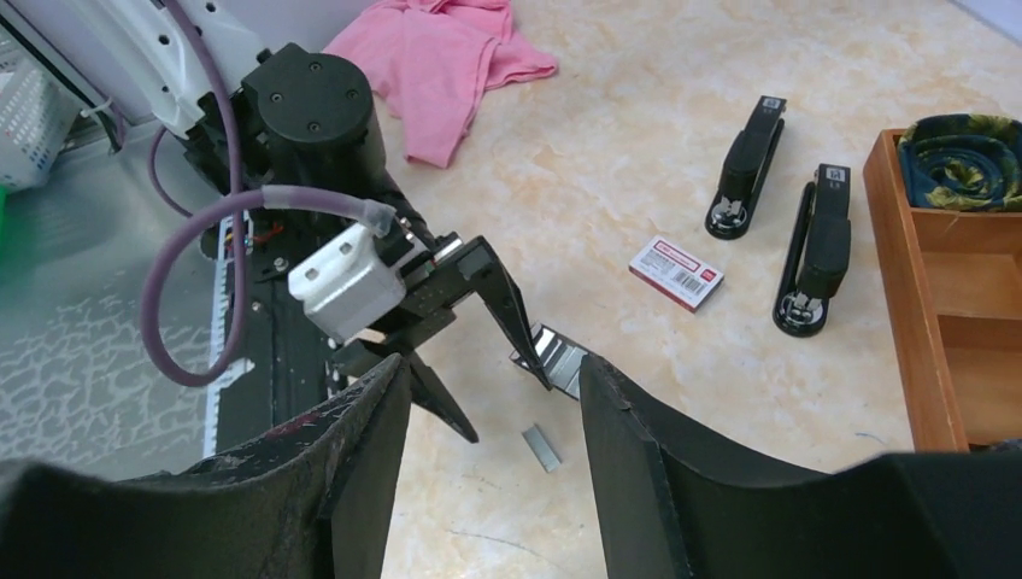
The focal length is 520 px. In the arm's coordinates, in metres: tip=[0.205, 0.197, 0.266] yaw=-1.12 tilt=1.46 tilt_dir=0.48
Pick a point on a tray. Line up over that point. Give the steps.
Tray: pixel (949, 252)
Going straight down, the gripper lands at: (573, 526)
Error right in the picture ≈ 0.304 m
Error up in the picture ≈ 0.182 m
Picture right, in the arm's axes = (cos(yaw), sin(yaw)) = (cos(-1.12), sin(-1.12)) = (0.436, -0.900)
Picture up, in the arm's axes = (-sin(yaw), cos(yaw)) = (0.900, 0.436)
Move = error right * picture right + error up * picture up = 0.304 * (0.436, -0.900) + 0.182 * (0.900, 0.436) = (0.296, -0.194) m
Goal = tip + move = (0.205, 0.197) + (0.296, -0.194) = (0.501, 0.003) m
Distance to move = sqrt(0.296^2 + (-0.194)^2) = 0.354 m
Lined up before moving (within 0.02 m)? 0.354 >= 0.02, so no
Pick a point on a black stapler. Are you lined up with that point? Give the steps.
Black stapler: pixel (750, 156)
Going straight down, the gripper lands at: (573, 526)
Error right in the picture ≈ 0.164 m
Error up in the picture ≈ 0.255 m
Picture right, in the arm's axes = (cos(yaw), sin(yaw)) = (cos(-1.12), sin(-1.12)) = (0.436, -0.900)
Picture up, in the arm's axes = (-sin(yaw), cos(yaw)) = (0.900, 0.436)
Move = error right * picture right + error up * picture up = 0.164 * (0.436, -0.900) + 0.255 * (0.900, 0.436) = (0.301, -0.036) m
Goal = tip + move = (0.205, 0.197) + (0.301, -0.036) = (0.506, 0.161) m
Distance to move = sqrt(0.301^2 + (-0.036)^2) = 0.303 m
Lined up (within 0.02 m)? 0.303 >= 0.02, so no
